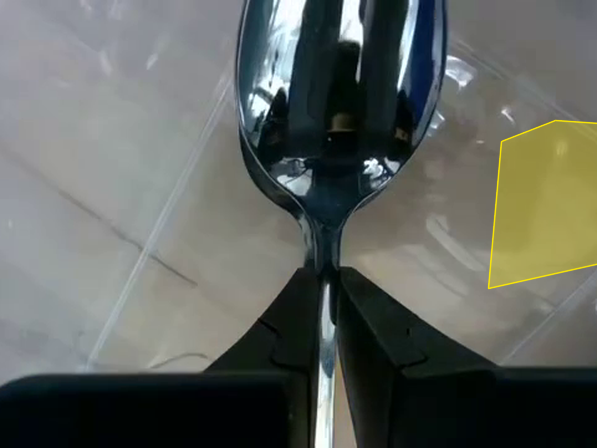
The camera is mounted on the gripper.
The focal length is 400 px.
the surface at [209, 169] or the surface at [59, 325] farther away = The surface at [59, 325]
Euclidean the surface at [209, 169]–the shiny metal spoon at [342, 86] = 2.2 in
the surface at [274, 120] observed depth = 3.6 in
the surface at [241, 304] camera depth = 5.6 in
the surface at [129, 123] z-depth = 4.9 in
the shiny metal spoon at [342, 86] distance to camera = 3.5 in
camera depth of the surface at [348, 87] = 3.5 in
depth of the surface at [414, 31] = 3.4 in
